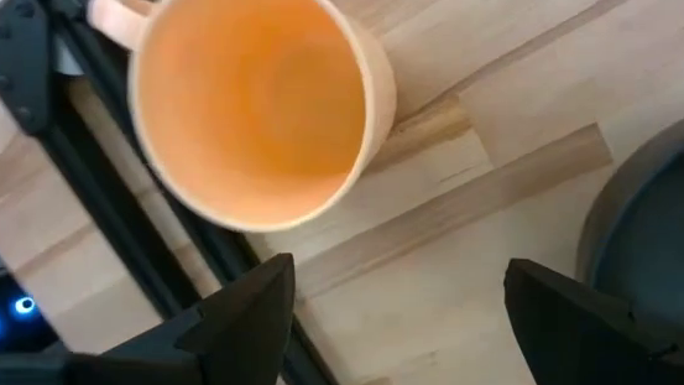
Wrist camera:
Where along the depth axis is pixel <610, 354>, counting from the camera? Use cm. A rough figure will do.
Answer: 6 cm
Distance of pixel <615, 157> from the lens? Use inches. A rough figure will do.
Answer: 8 in
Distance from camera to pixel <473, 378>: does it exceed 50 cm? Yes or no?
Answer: no
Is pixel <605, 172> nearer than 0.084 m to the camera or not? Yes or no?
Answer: no
